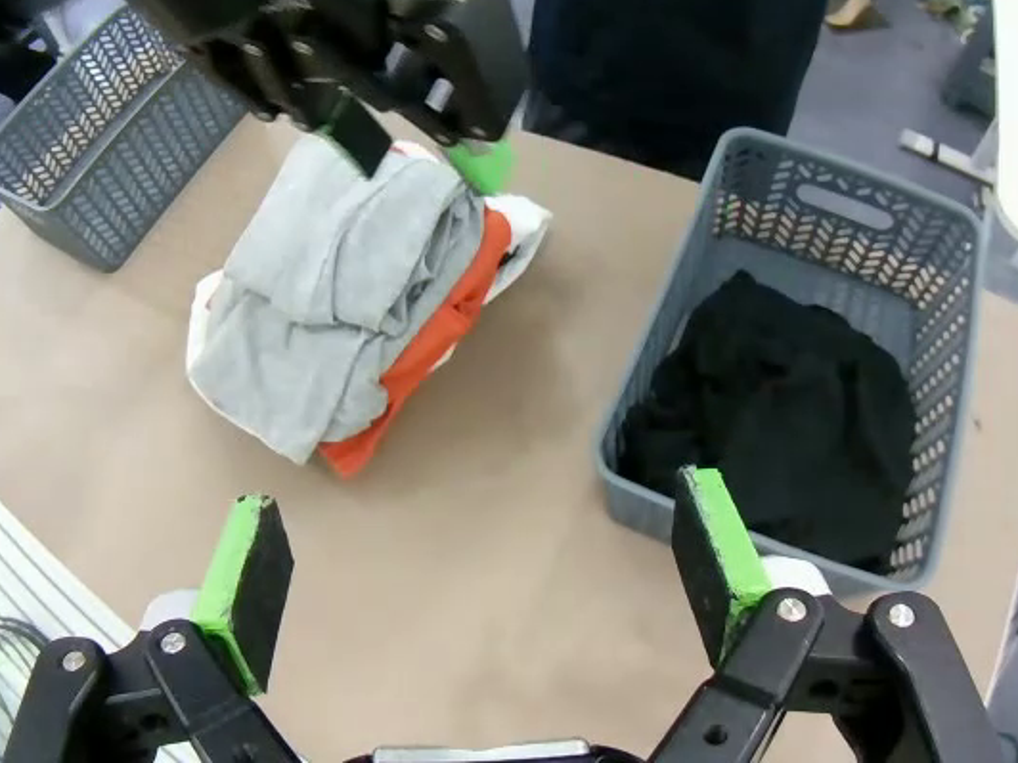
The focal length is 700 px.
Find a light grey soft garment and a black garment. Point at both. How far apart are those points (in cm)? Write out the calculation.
Light grey soft garment: at (347, 261), depth ~ 49.0 cm
Black garment: at (772, 394), depth ~ 46.4 cm
Difference in the image plane ~ 31.4 cm
Depth difference = 49.0 - 46.4 = 2.6 cm
Total distance = sqrt(difference in the image plane**2 + depth difference**2) = sqrt(31.4**2 + 2.6**2) = 31.5 cm
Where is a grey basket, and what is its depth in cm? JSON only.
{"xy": [121, 136], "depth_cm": 60.1}
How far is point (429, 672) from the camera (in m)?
0.45
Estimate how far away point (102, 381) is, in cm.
60.0
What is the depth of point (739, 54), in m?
0.67
